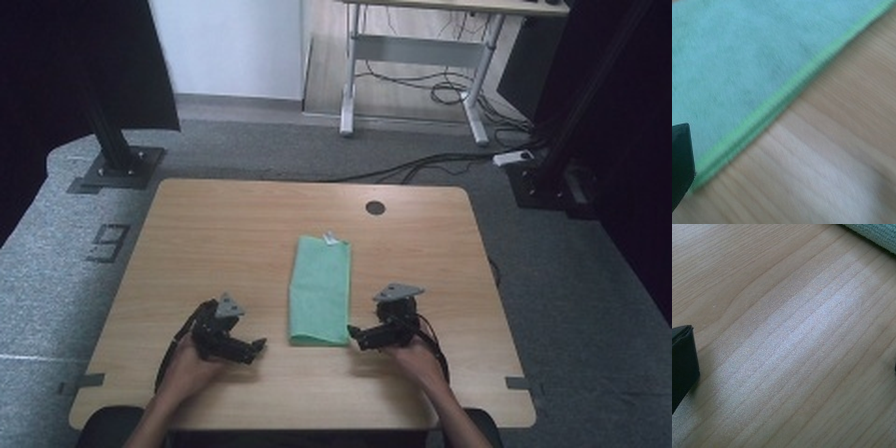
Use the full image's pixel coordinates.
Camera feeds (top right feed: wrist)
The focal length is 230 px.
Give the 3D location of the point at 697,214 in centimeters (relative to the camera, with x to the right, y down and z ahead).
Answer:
(-4.2, 4.9, 10.8)

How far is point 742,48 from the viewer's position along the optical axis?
0.16m

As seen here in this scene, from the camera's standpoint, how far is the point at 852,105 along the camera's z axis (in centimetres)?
13.5

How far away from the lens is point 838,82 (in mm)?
144

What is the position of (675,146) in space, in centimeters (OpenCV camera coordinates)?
(-3.5, 1.1, 7.4)

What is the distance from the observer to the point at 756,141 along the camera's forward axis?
12.6cm

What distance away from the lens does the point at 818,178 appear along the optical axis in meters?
0.11

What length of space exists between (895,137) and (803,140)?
50mm

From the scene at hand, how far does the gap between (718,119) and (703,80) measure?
1.25 inches

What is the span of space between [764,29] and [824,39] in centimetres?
4.3

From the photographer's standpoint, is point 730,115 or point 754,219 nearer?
point 754,219

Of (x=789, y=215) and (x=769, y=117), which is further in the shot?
(x=769, y=117)

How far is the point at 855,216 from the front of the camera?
0.10 metres

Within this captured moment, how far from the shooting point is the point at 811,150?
0.12 meters

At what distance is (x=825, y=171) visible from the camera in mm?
116

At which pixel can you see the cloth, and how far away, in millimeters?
[730, 58], 153 millimeters

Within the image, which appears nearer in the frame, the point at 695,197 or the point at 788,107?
the point at 695,197

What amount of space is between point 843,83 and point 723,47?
3.33 inches
